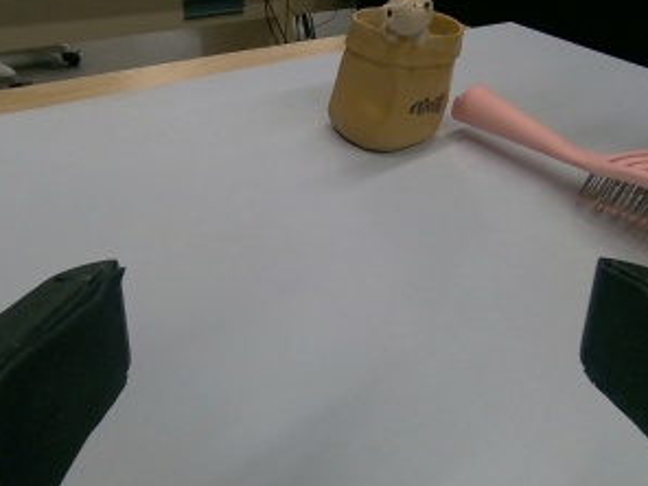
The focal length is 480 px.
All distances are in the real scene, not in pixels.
[request] Distance from the spot at pixel (130,290) to the spot at pixel (110,342)?
[reply] 14.6 cm
[request] How far is the spot at pixel (513,392) located from the spot at pixel (158,368)?
[reply] 14.1 cm
[request] the spot at pixel (130,290) further from lens than the spot at pixel (158,368)
[reply] yes
